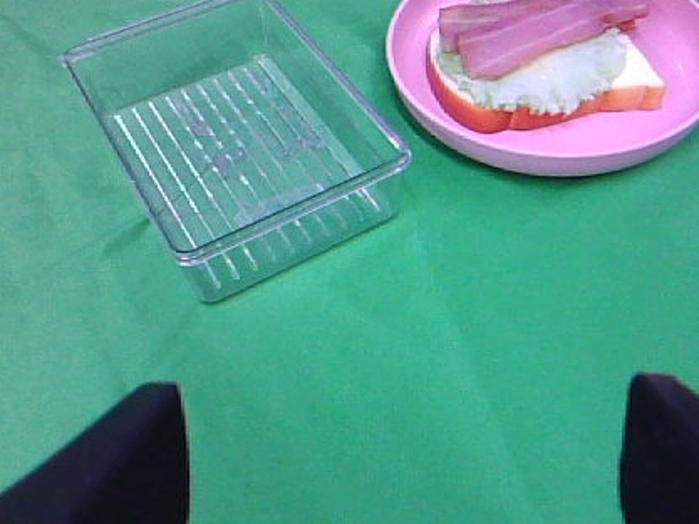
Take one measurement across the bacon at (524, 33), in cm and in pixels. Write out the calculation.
Actual size ≈ 13.2 cm
Edges: (454, 46), (647, 11)
Size in pixels = sqrt((647 - 454)^2 + (46 - 11)^2) = 196 px
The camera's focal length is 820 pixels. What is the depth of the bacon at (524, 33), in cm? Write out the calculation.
Depth = focal length * actual size / size in pixels = 820 * 13.2 / 196 = 55.2 cm
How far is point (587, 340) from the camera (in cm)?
41.7
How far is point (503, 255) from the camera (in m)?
0.453
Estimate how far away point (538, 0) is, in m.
0.548
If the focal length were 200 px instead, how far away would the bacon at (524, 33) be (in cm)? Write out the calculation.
Depth = focal length * actual size / size in pixels = 200 * 13.2 / 196 = 13.5 cm
